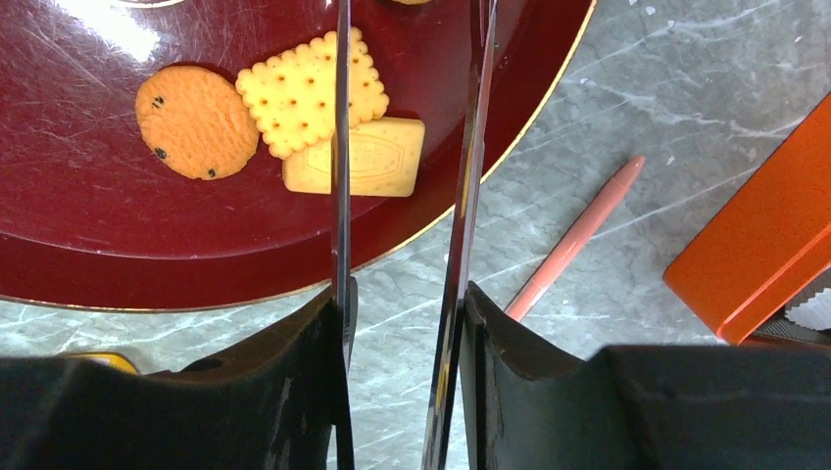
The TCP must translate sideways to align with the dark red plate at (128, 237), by 12.2 cm left.
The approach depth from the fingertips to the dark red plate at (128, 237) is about 3.4 cm.
